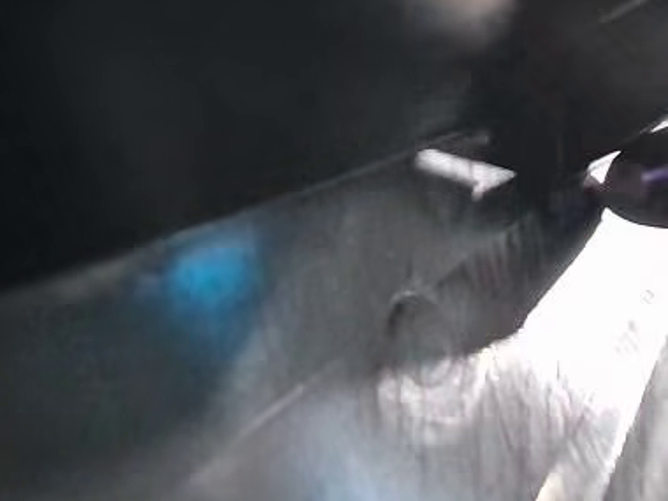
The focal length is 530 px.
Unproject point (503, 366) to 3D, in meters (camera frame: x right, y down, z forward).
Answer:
(0.030, 0.021, 0.089)

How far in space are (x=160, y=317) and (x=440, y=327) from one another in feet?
0.14

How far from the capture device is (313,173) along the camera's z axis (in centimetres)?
8.0

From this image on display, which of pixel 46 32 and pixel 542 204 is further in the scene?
pixel 542 204

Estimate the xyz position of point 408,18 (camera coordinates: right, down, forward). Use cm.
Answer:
(0.9, -2.6, 5.9)

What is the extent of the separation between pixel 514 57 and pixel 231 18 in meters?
0.06

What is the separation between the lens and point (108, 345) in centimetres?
7.3

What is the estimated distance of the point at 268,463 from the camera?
0.247ft

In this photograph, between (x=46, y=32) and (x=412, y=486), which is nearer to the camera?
(x=46, y=32)

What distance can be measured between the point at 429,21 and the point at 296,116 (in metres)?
0.02

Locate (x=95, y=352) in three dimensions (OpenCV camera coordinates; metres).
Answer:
(-0.029, 0.013, 0.072)

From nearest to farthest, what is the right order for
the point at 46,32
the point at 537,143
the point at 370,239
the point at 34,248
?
1. the point at 46,32
2. the point at 34,248
3. the point at 370,239
4. the point at 537,143

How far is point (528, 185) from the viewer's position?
0.10m

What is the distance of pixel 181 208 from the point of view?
7.4 cm

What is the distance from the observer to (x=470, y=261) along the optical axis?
9.4 centimetres

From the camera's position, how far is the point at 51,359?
71 mm

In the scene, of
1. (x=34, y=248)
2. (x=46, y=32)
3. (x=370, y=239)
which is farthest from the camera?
(x=370, y=239)

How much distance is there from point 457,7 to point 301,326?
50 millimetres

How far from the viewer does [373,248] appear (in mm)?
90

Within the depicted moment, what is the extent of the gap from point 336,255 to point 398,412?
27mm

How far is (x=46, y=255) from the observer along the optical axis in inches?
2.81

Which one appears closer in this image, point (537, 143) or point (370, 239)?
point (370, 239)
